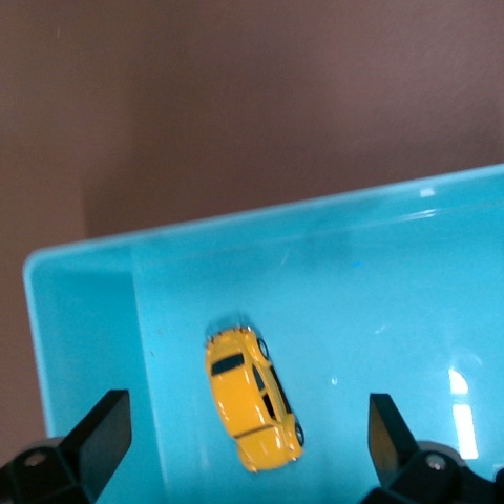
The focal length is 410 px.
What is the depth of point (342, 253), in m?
0.300
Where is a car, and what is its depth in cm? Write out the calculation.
Location: (253, 398)
Edge pixels: (220, 331), (280, 467)
Size in pixels = sqrt((280 - 220)^2 + (467 - 331)^2) = 149 px
True size: about 10.7 cm
Distance from the camera = focal length * true size / size in pixels = 410 * 10.7 / 149 = 29.4 cm
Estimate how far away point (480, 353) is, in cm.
28.2
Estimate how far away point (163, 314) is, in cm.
32.9
